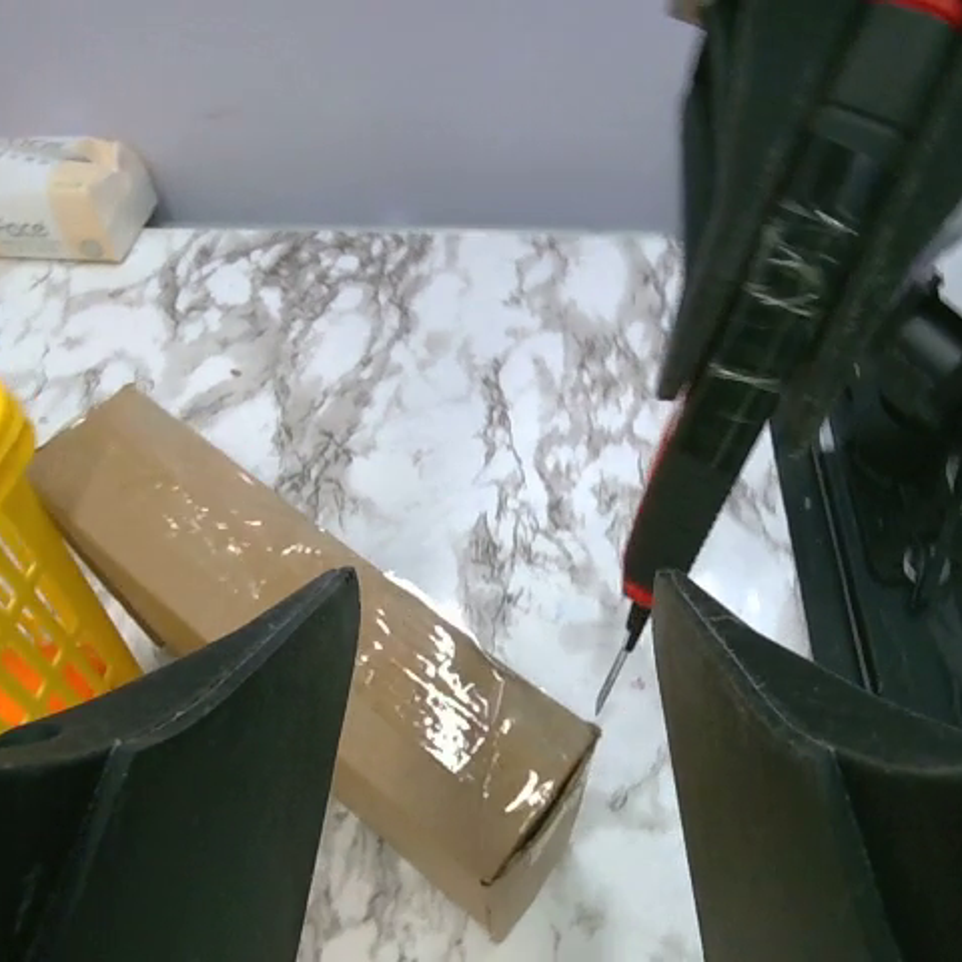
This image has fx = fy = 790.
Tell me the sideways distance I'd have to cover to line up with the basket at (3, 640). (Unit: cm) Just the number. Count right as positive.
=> -20.4
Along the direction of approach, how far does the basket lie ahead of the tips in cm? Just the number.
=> 7.0
